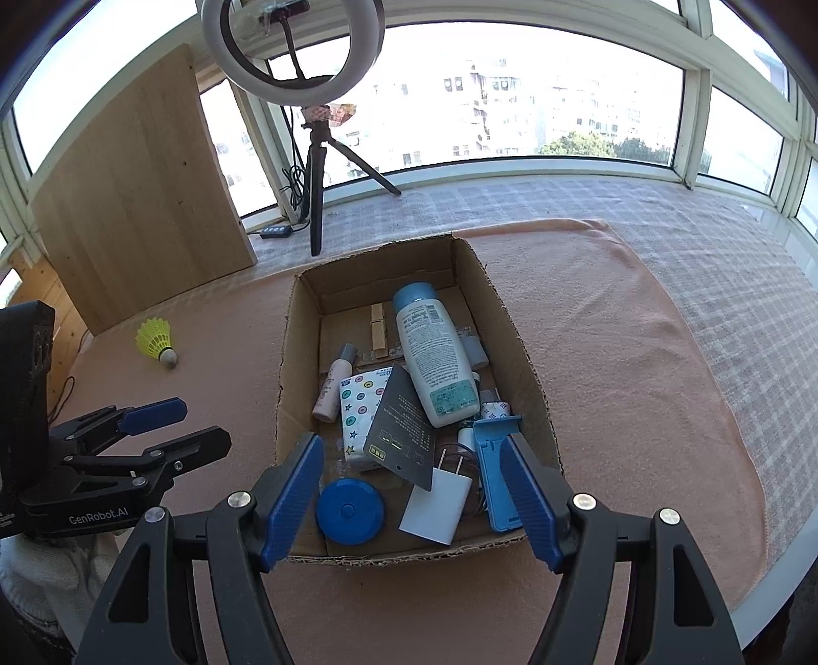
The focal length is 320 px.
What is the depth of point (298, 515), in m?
0.08
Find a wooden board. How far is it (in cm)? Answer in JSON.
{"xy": [166, 241], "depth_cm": 39.0}
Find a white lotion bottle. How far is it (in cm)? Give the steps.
Pixel: (438, 366)
Edge pixels: (406, 363), (461, 342)
Span in the image = √((461 − 406)² + (363 − 342)²) = 59 px
Real span ≈ 4.6 cm
Distance = focal length × real span / span in the image = 320 × 4.6 / 59 = 24.9 cm
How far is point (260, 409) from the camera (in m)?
0.28
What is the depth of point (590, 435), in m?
0.22
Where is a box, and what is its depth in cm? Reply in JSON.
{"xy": [333, 296], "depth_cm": 32.4}
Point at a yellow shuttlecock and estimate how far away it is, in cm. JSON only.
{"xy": [154, 333], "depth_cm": 33.8}
